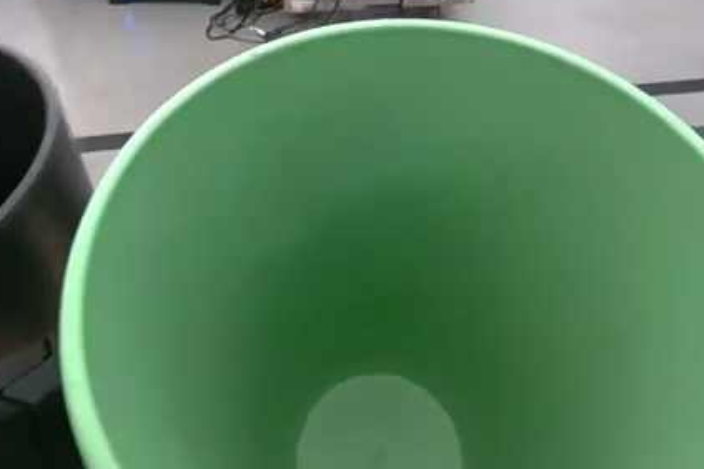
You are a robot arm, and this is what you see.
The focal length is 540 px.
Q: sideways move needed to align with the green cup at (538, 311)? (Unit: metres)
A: right: 0.03
